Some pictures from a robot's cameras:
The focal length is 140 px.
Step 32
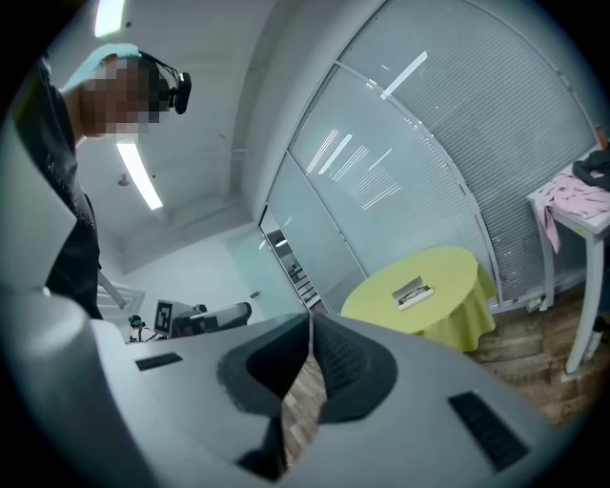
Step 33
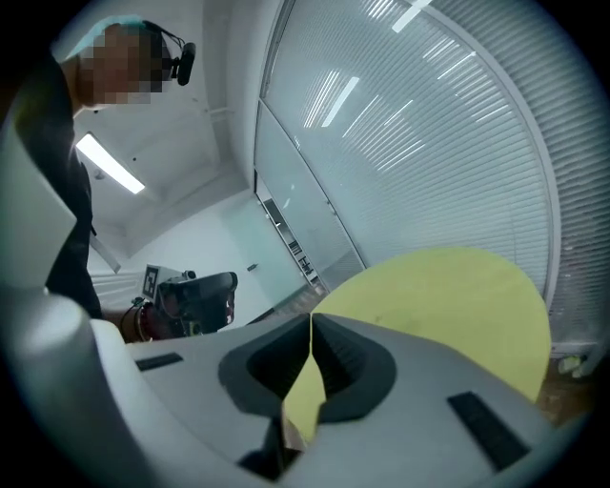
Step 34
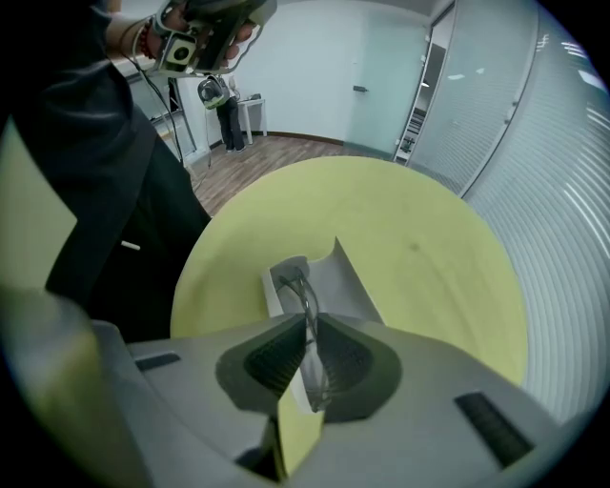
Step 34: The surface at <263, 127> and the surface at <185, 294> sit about 3.0 m from each other.
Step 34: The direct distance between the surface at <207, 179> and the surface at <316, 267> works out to 1.9 m.
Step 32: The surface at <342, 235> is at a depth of 1.4 m.
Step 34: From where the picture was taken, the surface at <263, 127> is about 2.2 m away.
